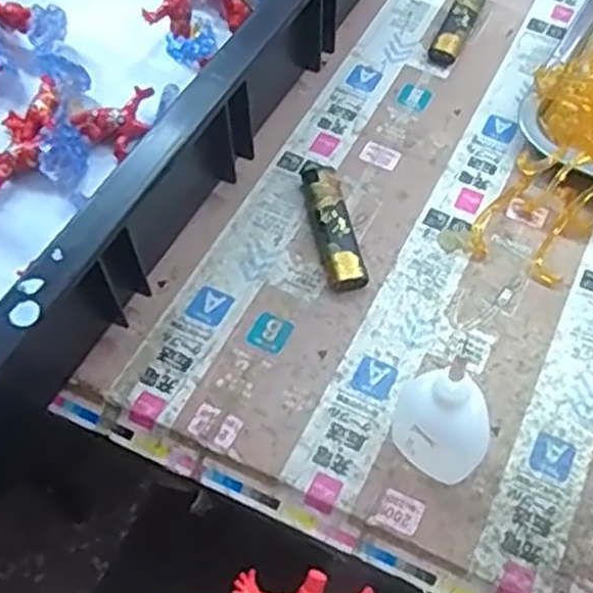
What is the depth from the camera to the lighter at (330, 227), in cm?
43.7
